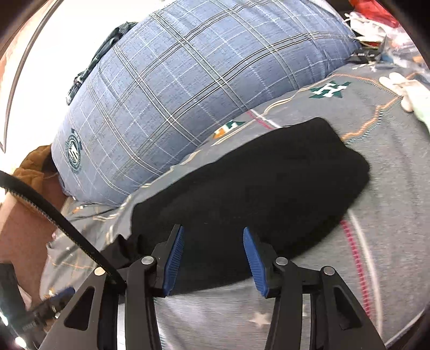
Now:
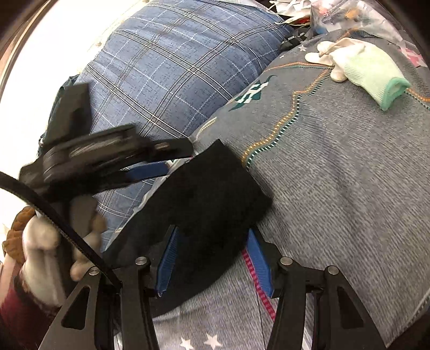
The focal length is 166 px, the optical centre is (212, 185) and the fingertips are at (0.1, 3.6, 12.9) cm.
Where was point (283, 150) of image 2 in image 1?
[371, 146]
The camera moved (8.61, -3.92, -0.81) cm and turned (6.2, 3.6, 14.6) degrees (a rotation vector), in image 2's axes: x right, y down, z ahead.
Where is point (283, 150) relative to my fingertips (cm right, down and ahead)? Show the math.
Same point in image 1: (371, 146)
Lens distortion: too large to triangulate
Estimated depth ≈ 13.6 cm
Right of the camera ≈ 6.3 cm
Down from the camera ≈ -3.0 cm
From the fingertips = (right, down, depth) - fingertips = (6.3, -3.0, 13.6) - (0.1, 3.6, 12.9) = (6.2, -6.6, 0.7) cm
Between the fingers? no
